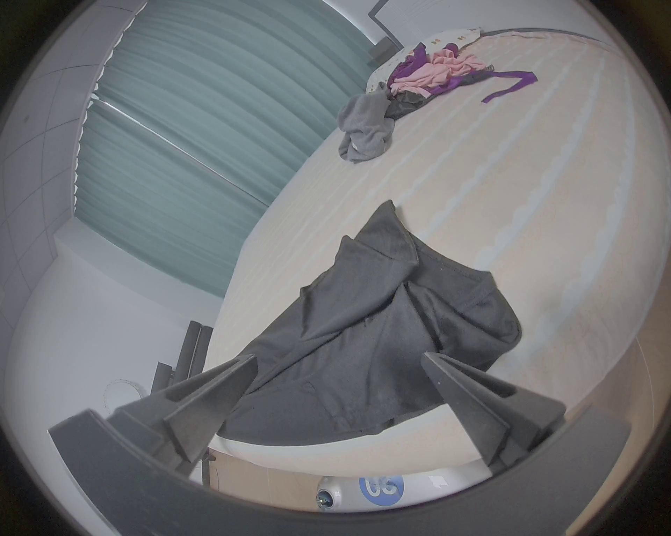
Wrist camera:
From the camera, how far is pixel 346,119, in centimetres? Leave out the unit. 38.9
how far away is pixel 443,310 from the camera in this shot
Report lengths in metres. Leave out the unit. 0.132
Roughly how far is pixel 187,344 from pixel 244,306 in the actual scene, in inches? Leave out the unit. 75.5
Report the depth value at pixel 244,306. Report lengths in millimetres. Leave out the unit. 604
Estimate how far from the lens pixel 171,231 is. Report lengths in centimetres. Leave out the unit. 159.1
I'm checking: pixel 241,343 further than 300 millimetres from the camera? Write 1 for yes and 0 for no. 1
